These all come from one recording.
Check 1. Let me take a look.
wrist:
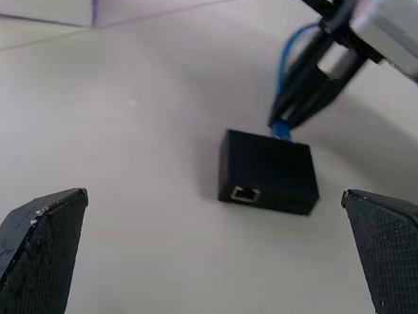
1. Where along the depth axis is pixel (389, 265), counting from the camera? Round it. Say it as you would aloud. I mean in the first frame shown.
three inches
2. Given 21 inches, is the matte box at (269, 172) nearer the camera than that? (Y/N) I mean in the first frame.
Y
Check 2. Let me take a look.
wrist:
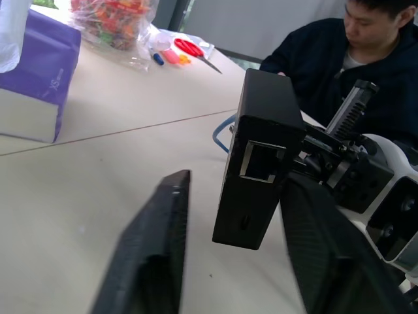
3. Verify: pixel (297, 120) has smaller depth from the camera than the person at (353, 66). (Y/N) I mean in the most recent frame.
Y
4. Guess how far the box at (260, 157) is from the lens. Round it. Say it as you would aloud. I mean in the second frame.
three inches
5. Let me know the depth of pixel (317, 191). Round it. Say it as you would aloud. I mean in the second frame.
three inches
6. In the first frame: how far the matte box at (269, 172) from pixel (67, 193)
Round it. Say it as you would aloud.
six inches
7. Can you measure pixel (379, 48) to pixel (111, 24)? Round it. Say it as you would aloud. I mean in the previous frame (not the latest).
nine inches
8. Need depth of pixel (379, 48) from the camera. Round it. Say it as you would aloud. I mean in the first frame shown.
seven inches
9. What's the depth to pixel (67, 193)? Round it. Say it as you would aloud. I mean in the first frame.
four inches
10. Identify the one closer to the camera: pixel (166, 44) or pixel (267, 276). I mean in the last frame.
pixel (267, 276)
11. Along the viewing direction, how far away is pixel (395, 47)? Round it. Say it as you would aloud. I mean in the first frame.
seven inches
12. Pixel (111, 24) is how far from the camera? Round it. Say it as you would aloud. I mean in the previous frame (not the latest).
twelve inches
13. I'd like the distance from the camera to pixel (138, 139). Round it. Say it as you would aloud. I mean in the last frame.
eleven inches
